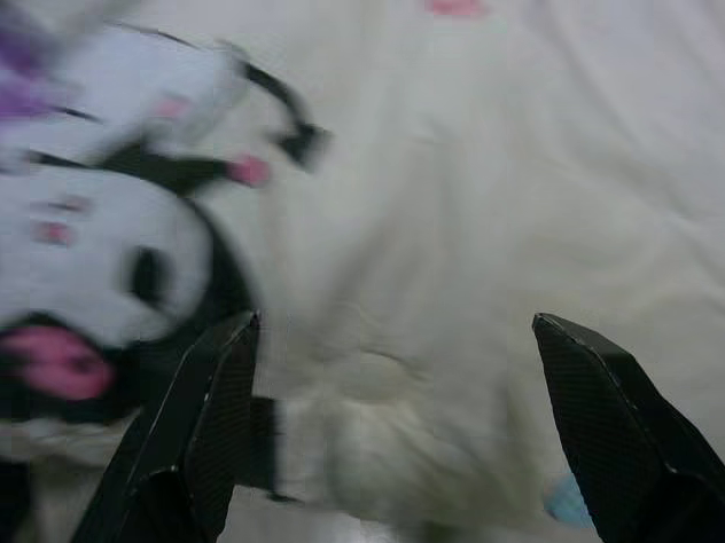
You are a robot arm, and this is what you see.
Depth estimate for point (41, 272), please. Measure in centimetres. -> approximately 17.3 centimeters
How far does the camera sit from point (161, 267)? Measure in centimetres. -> approximately 17.6 centimeters
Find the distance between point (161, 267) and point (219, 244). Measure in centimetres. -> approximately 2.3 centimeters
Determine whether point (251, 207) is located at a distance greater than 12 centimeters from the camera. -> yes
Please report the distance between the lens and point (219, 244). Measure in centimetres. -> approximately 17.7 centimeters
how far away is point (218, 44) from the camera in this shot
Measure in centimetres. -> approximately 19.6 centimeters
